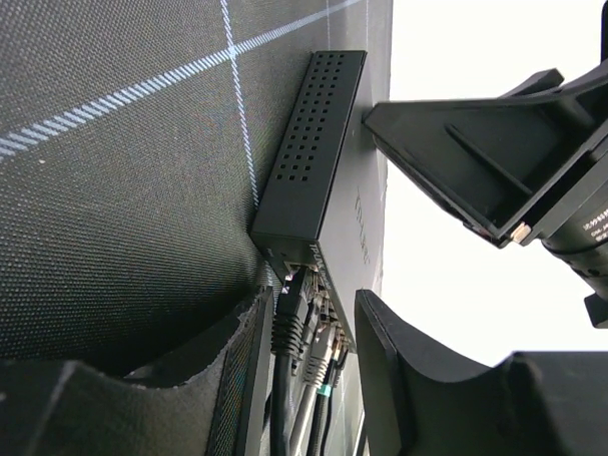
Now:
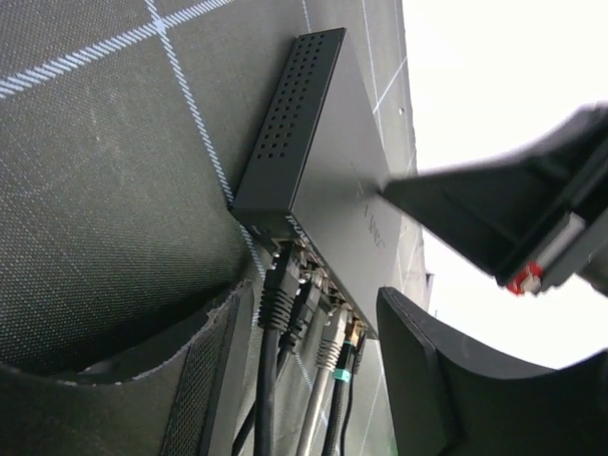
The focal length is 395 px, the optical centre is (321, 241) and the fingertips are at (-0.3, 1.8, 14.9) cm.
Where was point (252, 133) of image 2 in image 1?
[273, 150]
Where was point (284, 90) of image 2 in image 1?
[304, 109]
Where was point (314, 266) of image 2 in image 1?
[320, 289]
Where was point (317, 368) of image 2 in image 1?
[304, 385]
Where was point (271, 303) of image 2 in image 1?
[286, 328]
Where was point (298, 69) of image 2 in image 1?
[318, 88]
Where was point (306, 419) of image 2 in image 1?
[292, 438]
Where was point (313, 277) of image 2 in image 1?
[315, 298]
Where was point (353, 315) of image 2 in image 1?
[340, 331]
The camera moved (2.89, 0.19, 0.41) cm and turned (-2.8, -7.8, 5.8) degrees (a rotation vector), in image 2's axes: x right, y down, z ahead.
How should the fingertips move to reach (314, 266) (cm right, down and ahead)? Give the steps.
Match in image 1: (320, 289)
Lens distortion: small
Without the rotation = (320, 289) rotated by (2.8, 7.8, -5.8) degrees = (378, 267)
Disparity in x = 378 - 314 = 64 px
Pixels from centre = 378 - 321 = 57 px
Depth = (focal length * move right - pixels from centre * move ahead) / disparity = (395 * 2.89 - 57 * 0.41) / 64 = (1141.55 - 23.37) / 64 = 1118.18 / 64 = 17.5 cm
Right of the camera = (x - centre x) * depth / focal length = (314 - 321) * 17.5 / 395 = -0.3 cm
Down from the camera = (y - centre y) * depth / focal length = (266 - 241) * 17.5 / 395 = 1.1 cm
Offset = (right, down, depth) - fingertips = (-0.3, 1.1, 17.5) - (-0.3, 1.8, 14.9) = (0.0, -0.7, 2.6) cm
Is that point where the fingertips would close? no
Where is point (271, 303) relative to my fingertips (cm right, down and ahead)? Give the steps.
Match in image 1: (286, 328)
Lens distortion: small
Without the rotation = (286, 328) rotated by (2.8, 7.8, -5.8) degrees = (348, 308)
Disparity in x = 348 - 271 = 77 px
Pixels from centre = 348 - 321 = 27 px
Depth = (focal length * move right - pixels from centre * move ahead) / disparity = (395 * 2.89 - 27 * 0.41) / 77 = (1141.55 - 11.07) / 77 = 1130.48 / 77 = 14.7 cm
Right of the camera = (x - centre x) * depth / focal length = (271 - 321) * 14.7 / 395 = -1.9 cm
Down from the camera = (y - centre y) * depth / focal length = (303 - 241) * 14.7 / 395 = 2.3 cm
Offset = (right, down, depth) - fingertips = (-1.9, 2.3, 14.7) - (-0.3, 1.8, 14.9) = (-1.6, 0.5, -0.2) cm
Is that point where the fingertips would close? yes
